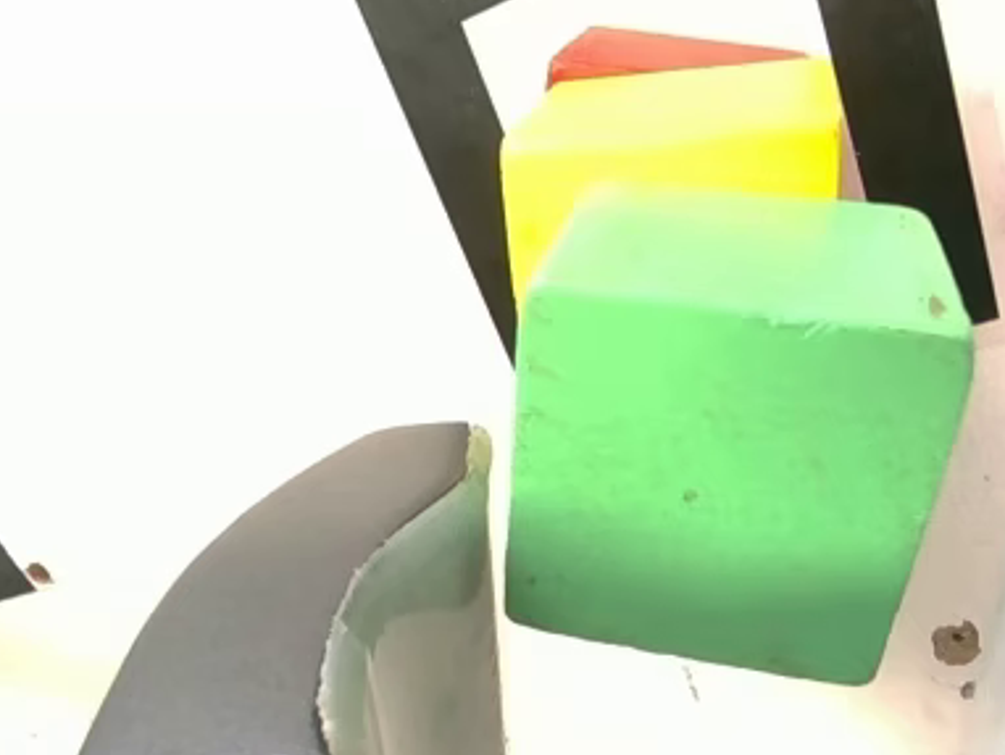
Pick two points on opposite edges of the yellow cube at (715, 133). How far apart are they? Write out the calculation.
Real size ≈ 4.3 cm
Edges: (506, 204), (838, 92)
Size in the image = √((838 − 506)² + (204 − 92)²) = 350 px
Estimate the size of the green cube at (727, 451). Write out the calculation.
Real size ≈ 4.9 cm
Edges: (694, 656), (770, 199)
Size in the image = √((770 − 694)² + (656 − 199)²) = 463 px
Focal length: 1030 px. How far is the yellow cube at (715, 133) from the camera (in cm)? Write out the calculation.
Distance from the camera = focal length × real size ÷ size in the image = 1030 × 4.3 ÷ 350 = 12.7 cm
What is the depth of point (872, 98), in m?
0.184
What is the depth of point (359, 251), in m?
0.225
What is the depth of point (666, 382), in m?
0.092
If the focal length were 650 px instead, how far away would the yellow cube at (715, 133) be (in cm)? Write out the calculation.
Distance from the camera = focal length × real size ÷ size in the image = 650 × 4.3 ÷ 350 = 8.0 cm
